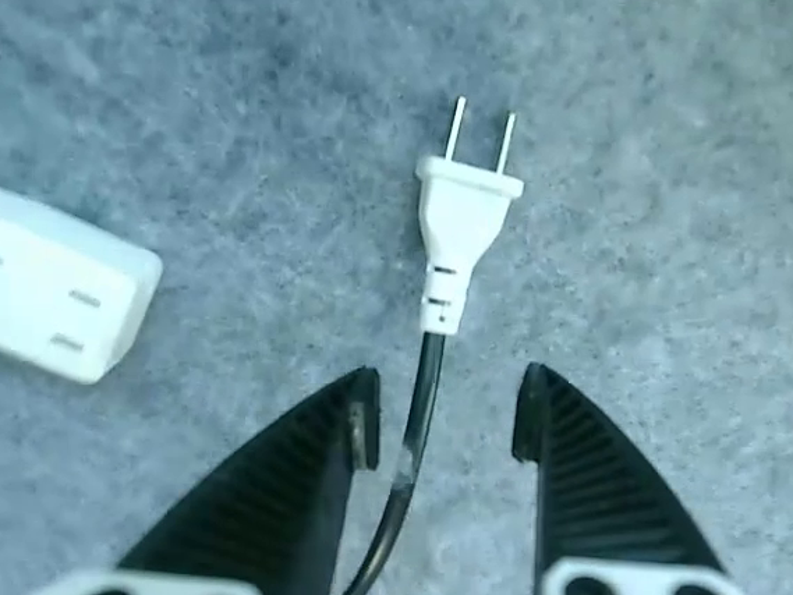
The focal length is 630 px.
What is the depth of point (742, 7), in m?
0.140
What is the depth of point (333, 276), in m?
0.157
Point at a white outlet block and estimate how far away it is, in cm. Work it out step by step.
Location: (50, 286)
Endpoints: (12, 354), (69, 215)
Apparent size = √((69 − 12)² + (354 − 215)²) = 150 px
Actual size ≈ 3.4 cm
Depth = focal length × actual size ÷ apparent size = 630 × 3.4 ÷ 150 = 14.3 cm
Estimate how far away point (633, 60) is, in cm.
14.3
